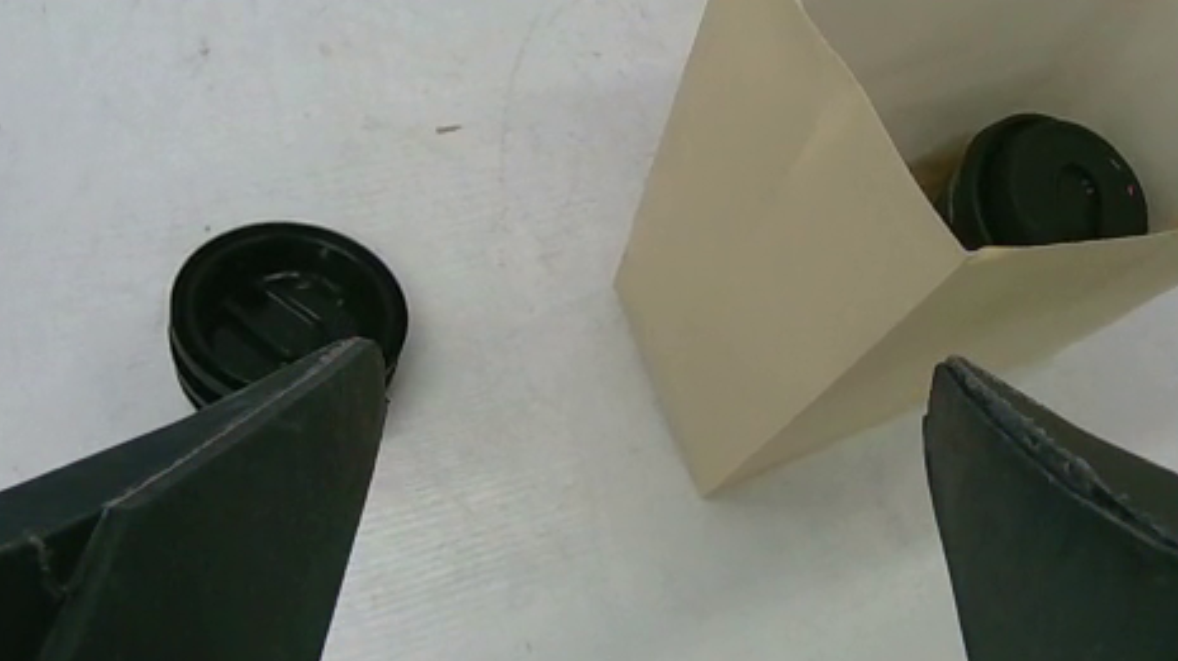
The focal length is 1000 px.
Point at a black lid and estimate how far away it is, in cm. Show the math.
Location: (264, 295)
Edge pixels: (170, 323), (401, 292)
Size in the image = √((401 - 170)² + (323 - 292)²) = 233 px
Actual size ≈ 8.9 cm
Depth = focal length · actual size / size in the image = 1000 · 8.9 / 233 = 38.2 cm
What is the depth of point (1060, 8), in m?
0.37
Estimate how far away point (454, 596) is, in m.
0.41
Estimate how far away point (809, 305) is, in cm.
28.1
